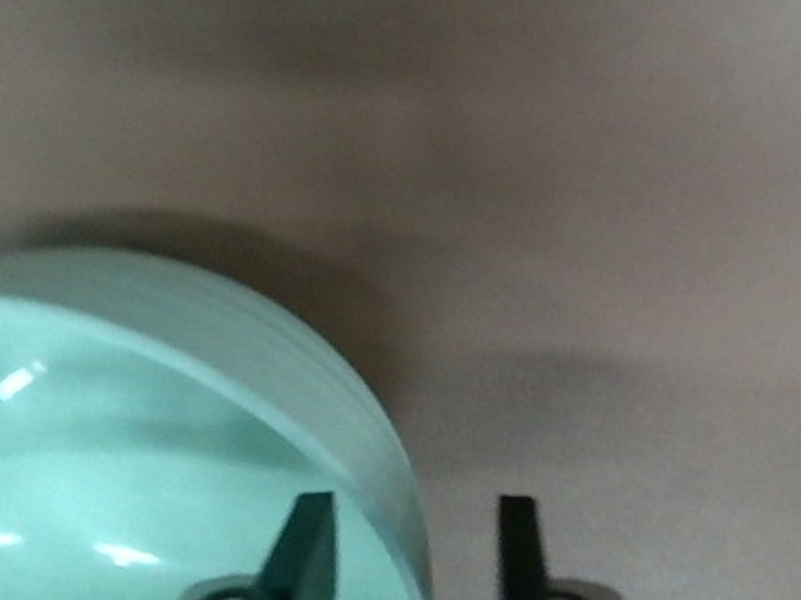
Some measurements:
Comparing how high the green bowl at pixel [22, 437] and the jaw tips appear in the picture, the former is higher.
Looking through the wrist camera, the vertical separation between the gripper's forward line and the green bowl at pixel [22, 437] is 1.1 cm up.
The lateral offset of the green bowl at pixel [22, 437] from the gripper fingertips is 9.3 cm to the left.
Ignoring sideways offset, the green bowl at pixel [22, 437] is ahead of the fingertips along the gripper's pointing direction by 3.0 cm.
